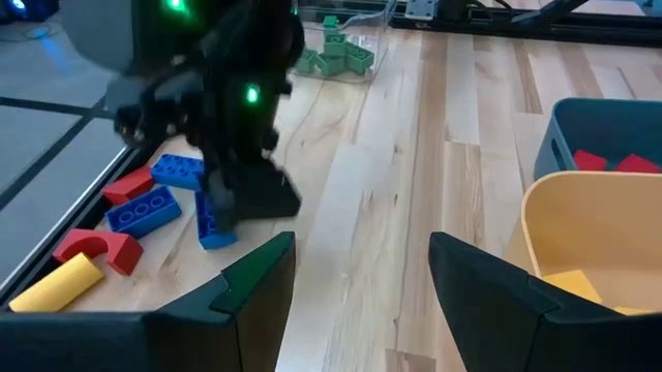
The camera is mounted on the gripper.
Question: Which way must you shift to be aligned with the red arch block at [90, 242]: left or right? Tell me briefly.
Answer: Looks like left.

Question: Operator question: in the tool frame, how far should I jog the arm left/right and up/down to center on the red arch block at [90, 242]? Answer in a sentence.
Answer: Move 0.243 metres left and 0.100 metres down.

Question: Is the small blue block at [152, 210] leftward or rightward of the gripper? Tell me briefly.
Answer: Confirmed: left.

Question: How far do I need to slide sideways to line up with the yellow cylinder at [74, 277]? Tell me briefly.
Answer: About 0.238 metres left, I think.

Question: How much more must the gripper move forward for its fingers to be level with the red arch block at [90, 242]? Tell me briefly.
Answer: Looks like 0.181 metres.

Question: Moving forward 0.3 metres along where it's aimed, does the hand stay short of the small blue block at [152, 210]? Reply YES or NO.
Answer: NO.

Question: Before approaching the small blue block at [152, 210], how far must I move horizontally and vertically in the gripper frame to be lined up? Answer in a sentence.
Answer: Shift 0.202 metres left and 0.085 metres down.

